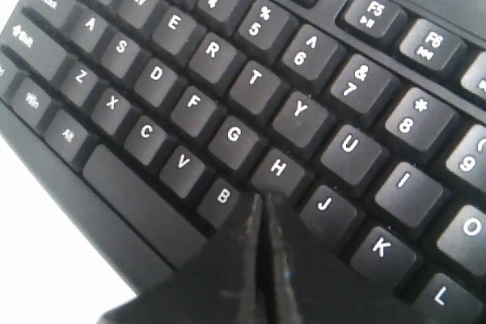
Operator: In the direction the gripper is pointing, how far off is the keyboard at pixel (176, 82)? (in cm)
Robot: approx. 3.9 centimetres
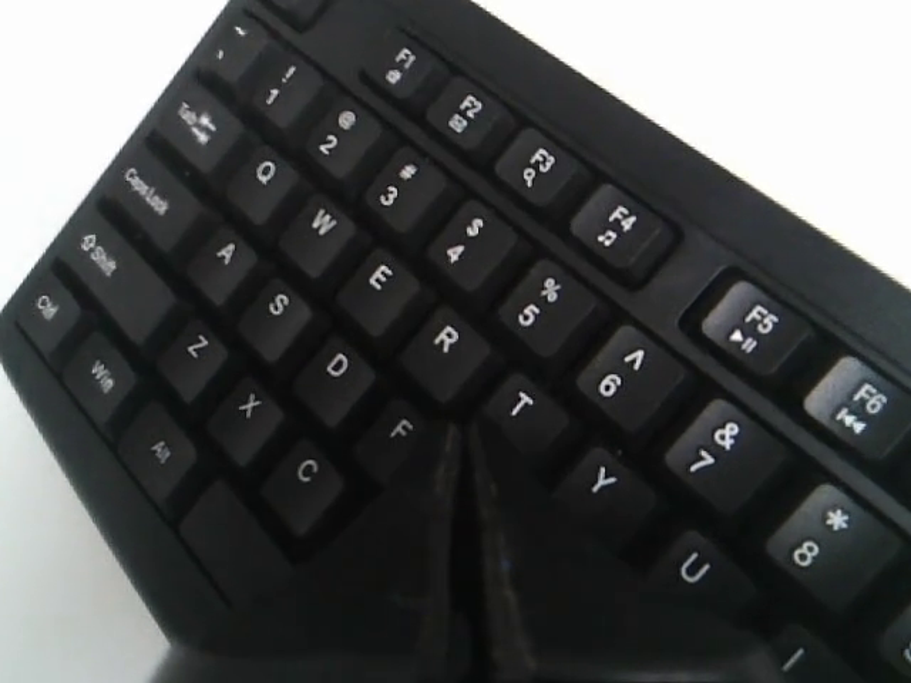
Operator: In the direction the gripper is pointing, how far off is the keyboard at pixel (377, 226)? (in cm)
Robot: approx. 4.0 centimetres
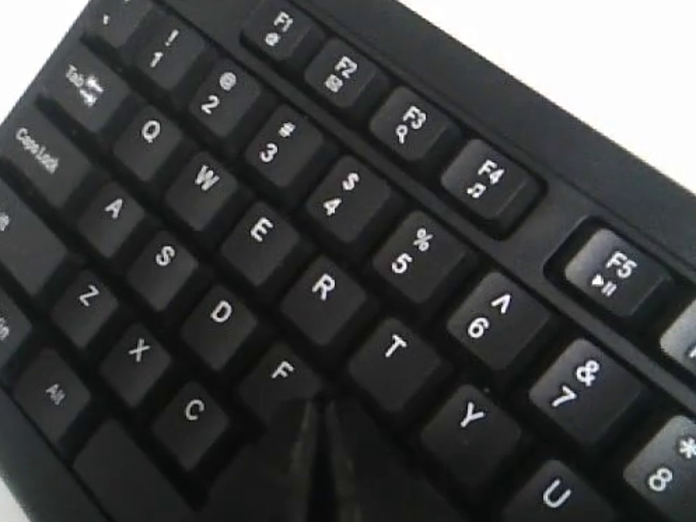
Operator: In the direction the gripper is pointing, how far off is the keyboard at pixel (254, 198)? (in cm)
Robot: approx. 4.7 centimetres
